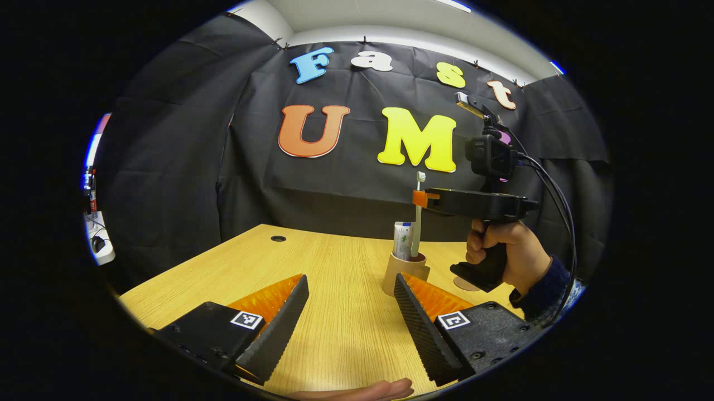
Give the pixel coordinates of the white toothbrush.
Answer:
(418, 209)

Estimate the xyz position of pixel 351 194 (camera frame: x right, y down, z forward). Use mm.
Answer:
(-13, -44, 739)

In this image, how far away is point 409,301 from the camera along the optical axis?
0.104 metres

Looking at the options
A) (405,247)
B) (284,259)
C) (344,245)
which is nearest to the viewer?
(405,247)

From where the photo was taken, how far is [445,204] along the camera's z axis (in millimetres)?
175

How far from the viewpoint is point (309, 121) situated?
2.408 feet

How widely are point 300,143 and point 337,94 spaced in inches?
13.56

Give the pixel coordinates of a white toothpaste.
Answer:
[403,240]

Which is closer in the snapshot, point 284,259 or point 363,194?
point 284,259

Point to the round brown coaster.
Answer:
(464, 283)

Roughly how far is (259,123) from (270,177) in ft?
1.099

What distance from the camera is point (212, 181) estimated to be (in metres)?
0.645

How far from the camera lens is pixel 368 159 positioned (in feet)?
2.404

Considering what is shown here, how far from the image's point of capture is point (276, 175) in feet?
2.400

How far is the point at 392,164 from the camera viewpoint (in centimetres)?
73.1

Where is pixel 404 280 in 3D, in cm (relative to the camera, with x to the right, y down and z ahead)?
(4.0, 7.2, 12.9)

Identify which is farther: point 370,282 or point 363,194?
point 363,194

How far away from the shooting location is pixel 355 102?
2.388ft

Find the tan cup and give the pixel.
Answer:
(400, 266)

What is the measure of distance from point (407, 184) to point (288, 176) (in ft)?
1.690

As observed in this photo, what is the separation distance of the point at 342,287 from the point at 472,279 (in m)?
0.264
